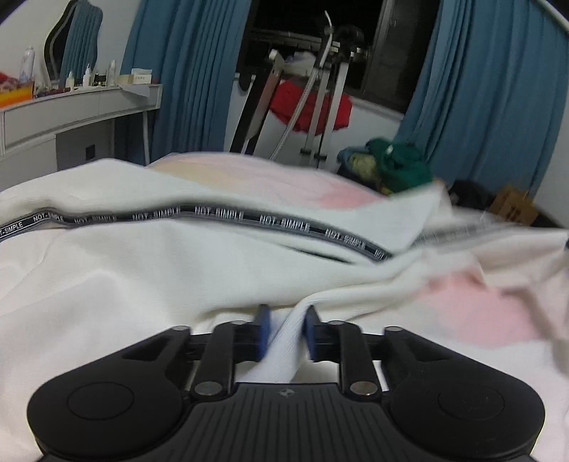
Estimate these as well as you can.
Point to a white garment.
(149, 270)
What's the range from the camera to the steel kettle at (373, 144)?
Steel kettle not visible
